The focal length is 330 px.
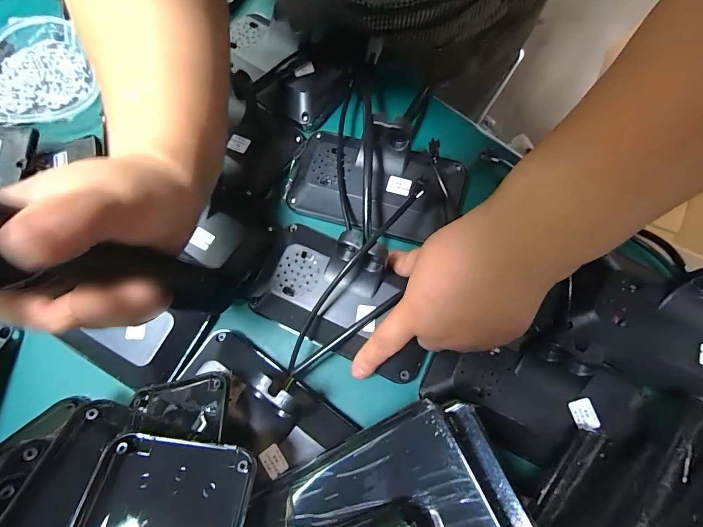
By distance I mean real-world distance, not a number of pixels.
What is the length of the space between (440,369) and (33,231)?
256 millimetres

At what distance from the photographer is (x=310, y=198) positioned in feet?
1.030

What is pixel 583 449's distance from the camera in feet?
0.718

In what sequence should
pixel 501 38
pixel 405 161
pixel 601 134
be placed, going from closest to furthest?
pixel 601 134 < pixel 405 161 < pixel 501 38

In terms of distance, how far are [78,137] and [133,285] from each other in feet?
0.965

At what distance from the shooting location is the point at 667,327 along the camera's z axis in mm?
259

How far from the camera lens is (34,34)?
39.9cm

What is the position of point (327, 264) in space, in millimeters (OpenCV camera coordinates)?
(-20, 1, 284)

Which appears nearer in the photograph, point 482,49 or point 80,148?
point 80,148

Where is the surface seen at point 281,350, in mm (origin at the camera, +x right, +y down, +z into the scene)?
(-62, 78, 295)

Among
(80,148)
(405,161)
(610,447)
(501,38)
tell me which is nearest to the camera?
(610,447)

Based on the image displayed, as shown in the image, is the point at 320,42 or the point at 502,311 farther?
the point at 320,42

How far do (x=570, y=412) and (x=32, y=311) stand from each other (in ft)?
1.087

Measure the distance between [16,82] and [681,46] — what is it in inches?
23.10

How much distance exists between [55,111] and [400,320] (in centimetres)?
43.7

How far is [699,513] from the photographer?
18.2 cm

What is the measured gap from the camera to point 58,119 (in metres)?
0.361

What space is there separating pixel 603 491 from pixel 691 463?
0.054 meters

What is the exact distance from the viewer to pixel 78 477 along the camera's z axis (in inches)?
7.52

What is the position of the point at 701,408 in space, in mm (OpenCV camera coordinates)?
(224, 93, 215)

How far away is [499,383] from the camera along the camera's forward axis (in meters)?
0.252

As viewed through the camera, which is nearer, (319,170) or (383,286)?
(383,286)

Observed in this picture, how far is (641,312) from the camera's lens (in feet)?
0.870
